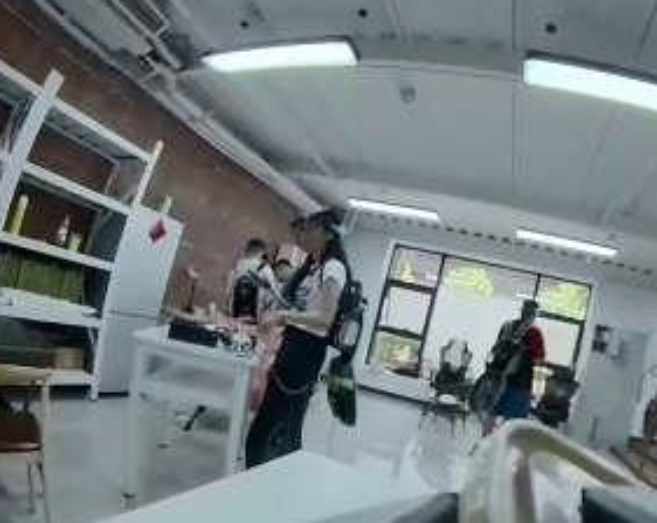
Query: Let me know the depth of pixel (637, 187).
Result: 247.0 cm.
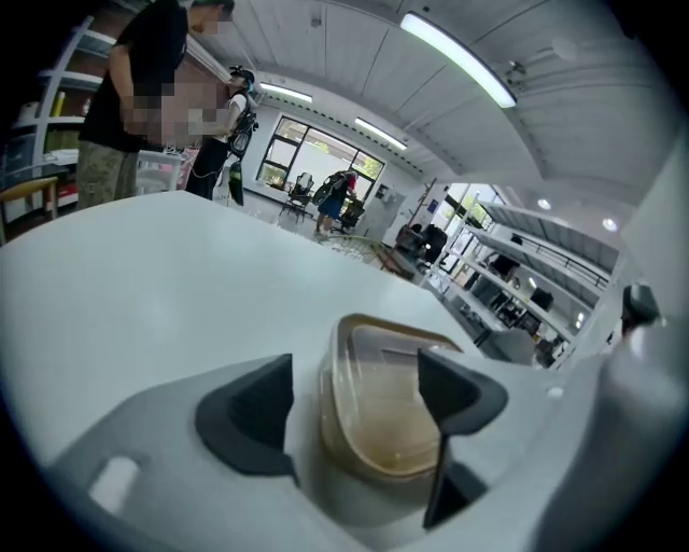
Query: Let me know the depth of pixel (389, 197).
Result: 446.6 cm.
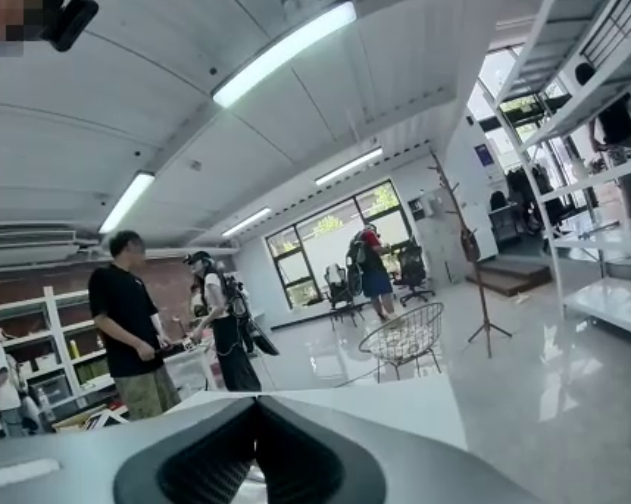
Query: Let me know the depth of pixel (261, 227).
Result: 553.3 cm.
